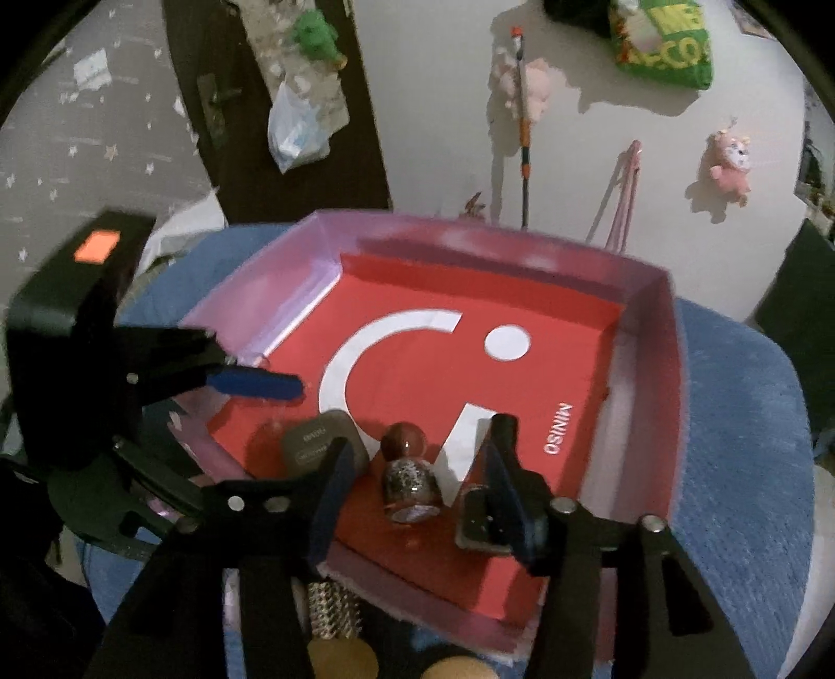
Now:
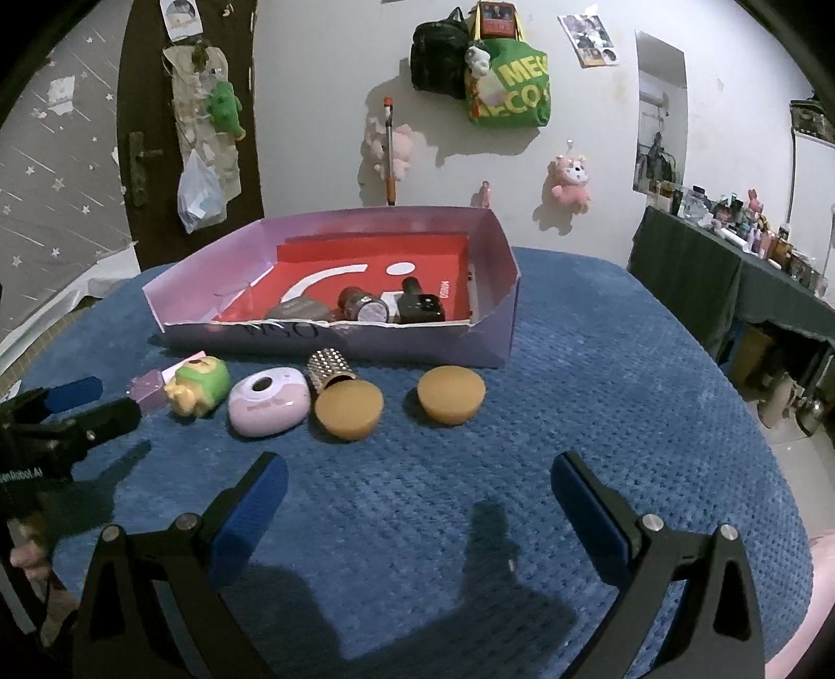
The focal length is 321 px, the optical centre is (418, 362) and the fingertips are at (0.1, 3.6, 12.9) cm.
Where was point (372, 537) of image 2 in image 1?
out of view
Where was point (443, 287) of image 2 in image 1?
[559, 419]
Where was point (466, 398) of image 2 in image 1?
out of view
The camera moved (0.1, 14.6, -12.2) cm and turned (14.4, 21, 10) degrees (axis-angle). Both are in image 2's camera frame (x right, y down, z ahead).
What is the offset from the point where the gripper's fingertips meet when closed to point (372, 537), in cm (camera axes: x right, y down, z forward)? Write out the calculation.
Same point in image 1: out of view, so can't triangulate
Estimated depth ≈ 12.3 cm
Right of the camera ≈ -2.0 cm
Down from the camera ≈ 7.5 cm
From the fingertips = (right, down, depth) − fingertips = (-2.0, 7.5, 12.3) − (0.1, 3.6, 12.9) = (-2.1, 3.9, -0.6) cm
Would closing now pinch that exact spot? no
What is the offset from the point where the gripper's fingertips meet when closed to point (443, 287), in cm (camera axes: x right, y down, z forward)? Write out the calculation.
Same point in image 1: (559, 419)
Lens distortion: small
Corrected for the turn = (559, 419) rotated by (-14.4, -21, -10) degrees = (452, 483)
Disparity in y = 483 − 287 = 196 px
Pixels from centre = 483 − 362 = 121 px
Depth = (focal length × move down − pixels from centre × move ahead) / disparity = (321 × 14.6 − 121 × (-12.2)) / 196 = (4686.6 − (-1476.2)) / 196 = 6162.8 / 196 = 31.4 cm
Right of the camera ≈ 2.6 cm
Down from the camera ≈ -7.5 cm
From the fingertips = (right, down, depth) − fingertips = (2.6, -7.5, 31.4) − (0.1, 3.6, 12.9) = (2.5, -11.1, 18.5) cm
Would closing now pinch that exact spot? no
